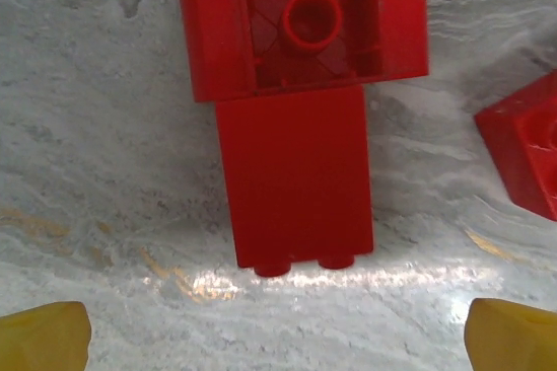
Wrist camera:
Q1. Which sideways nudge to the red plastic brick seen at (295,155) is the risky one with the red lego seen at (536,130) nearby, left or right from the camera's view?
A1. Right

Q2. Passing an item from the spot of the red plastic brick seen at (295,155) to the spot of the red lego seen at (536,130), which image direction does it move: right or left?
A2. Right

